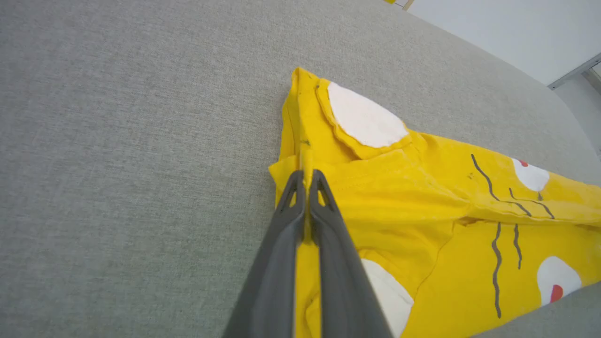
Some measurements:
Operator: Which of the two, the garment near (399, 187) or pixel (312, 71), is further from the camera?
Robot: pixel (312, 71)
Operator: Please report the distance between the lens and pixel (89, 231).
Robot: ~11.8 cm
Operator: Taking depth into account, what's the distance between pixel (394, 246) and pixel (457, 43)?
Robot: ~37.5 cm
